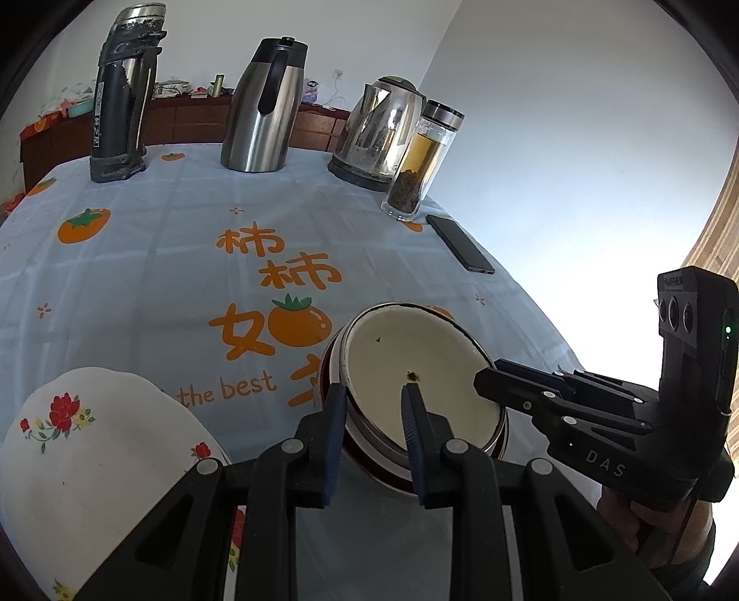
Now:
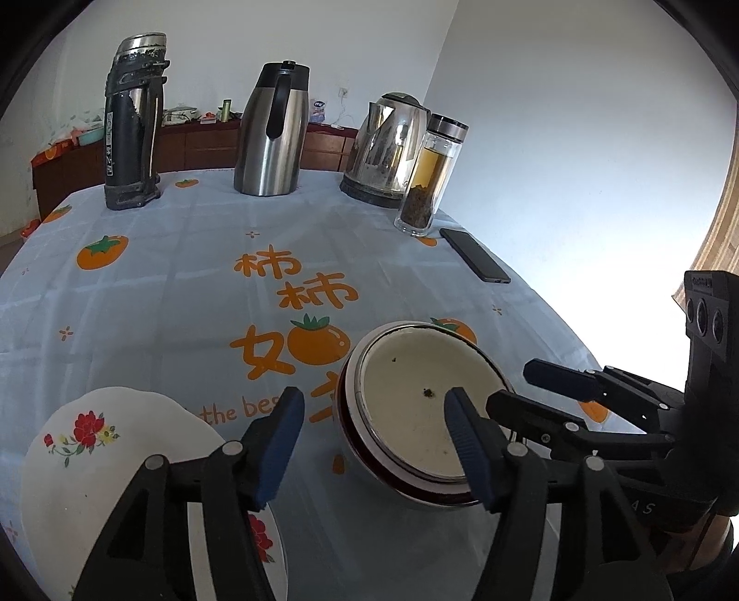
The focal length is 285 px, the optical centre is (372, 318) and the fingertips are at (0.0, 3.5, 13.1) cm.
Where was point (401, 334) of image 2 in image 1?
[386, 311]
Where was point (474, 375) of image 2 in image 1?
[459, 356]
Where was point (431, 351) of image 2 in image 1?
[416, 331]
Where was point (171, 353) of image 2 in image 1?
[150, 332]
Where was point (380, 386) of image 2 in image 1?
[364, 366]
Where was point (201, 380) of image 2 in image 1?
[179, 360]
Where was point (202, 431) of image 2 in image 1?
[180, 415]
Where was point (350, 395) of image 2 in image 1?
[334, 375]
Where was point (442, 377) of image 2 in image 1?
[426, 359]
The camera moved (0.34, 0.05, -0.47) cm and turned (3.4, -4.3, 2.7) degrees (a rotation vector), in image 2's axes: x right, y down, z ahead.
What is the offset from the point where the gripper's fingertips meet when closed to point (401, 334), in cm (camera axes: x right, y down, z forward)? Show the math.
Same point in image 1: (386, 311)
Lens distortion: small
Corrected for the turn = (386, 311) rotated by (-3.4, 4.3, -2.7) degrees = (408, 327)
Disparity in x = 408 - 401 = 7 px, too small to triangulate
Estimated depth: about 18.8 cm
Right of the camera = (x - centre x) * depth / focal length = (401 - 372) * 18.8 / 285 = 1.9 cm
Down from the camera = (y - centre y) * depth / focal length = (334 - 318) * 18.8 / 285 = 1.1 cm
Offset = (right, down, depth) - fingertips = (1.9, 1.1, 18.8) - (0.0, 3.5, 13.1) = (1.9, -2.4, 5.7) cm
Is that point where the fingertips would close? no
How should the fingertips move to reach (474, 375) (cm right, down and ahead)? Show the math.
Same point in image 1: (459, 356)
Lens distortion: too large to triangulate
Estimated depth: about 19.1 cm
Right of the camera: about 7.2 cm
Down from the camera: about 4.0 cm
Offset = (right, down, depth) - fingertips = (7.2, 4.0, 19.1) - (0.0, 3.5, 13.1) = (7.2, 0.5, 6.0) cm
Is that point where the fingertips would close? no
